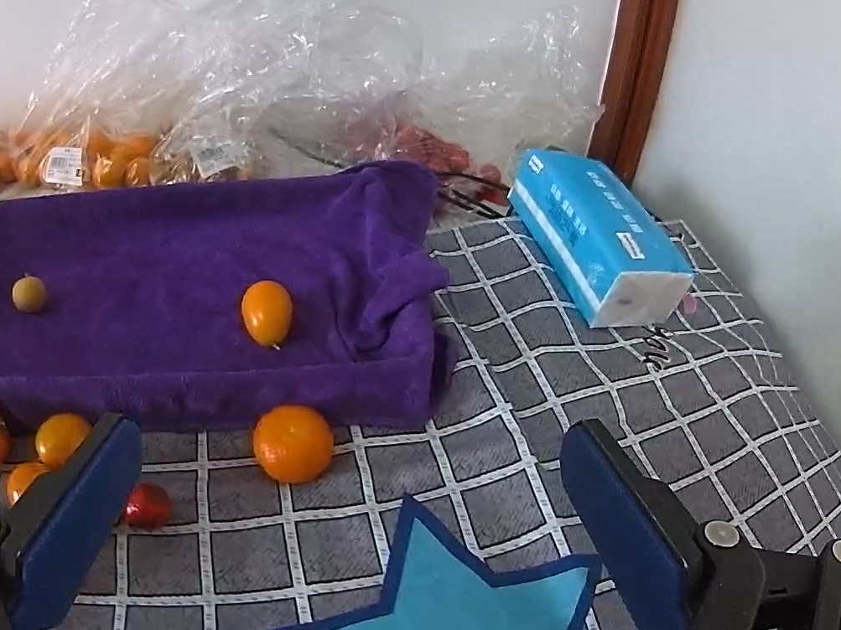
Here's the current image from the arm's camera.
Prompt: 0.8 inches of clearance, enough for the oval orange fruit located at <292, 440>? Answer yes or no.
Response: no

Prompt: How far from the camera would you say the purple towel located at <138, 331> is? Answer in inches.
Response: 12.5 inches

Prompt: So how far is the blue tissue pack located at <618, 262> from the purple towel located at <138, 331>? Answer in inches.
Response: 12.6 inches

